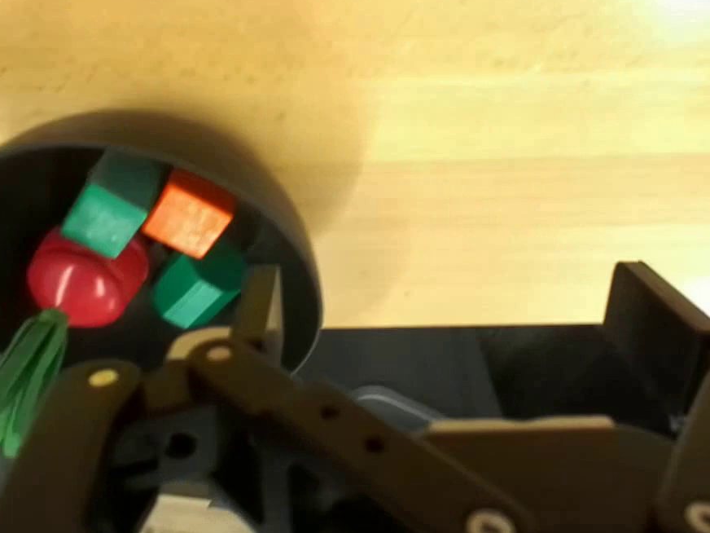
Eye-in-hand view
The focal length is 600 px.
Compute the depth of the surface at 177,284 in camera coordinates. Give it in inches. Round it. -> 12
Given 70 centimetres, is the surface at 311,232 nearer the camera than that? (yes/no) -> Yes.
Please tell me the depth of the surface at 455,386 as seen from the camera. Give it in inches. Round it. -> 51
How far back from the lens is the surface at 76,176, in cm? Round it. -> 30
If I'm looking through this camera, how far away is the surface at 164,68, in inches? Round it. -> 11
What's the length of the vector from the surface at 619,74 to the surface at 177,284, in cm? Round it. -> 23
